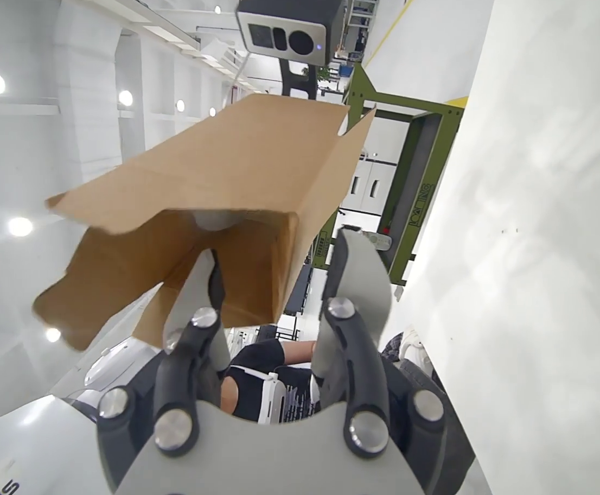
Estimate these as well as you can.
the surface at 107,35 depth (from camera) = 334.2cm.
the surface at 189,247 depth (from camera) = 16.2cm.
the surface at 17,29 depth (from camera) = 246.1cm.
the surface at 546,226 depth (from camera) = 27.2cm.
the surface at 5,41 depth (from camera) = 237.9cm.
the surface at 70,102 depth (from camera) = 310.1cm.
